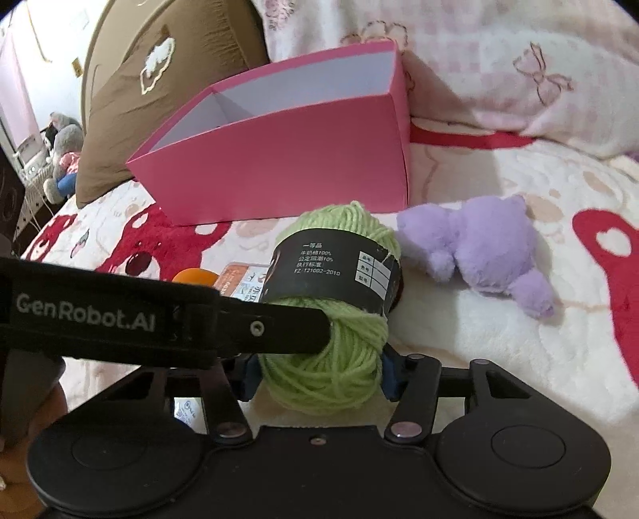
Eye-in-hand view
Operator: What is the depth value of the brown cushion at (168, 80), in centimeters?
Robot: About 40.7 centimeters.
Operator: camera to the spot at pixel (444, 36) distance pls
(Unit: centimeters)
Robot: About 24.3 centimeters.
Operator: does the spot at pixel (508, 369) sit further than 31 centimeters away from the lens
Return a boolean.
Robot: False
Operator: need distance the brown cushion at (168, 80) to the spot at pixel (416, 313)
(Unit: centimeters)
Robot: About 55.7 centimeters.
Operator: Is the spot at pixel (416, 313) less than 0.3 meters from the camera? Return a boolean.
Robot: True
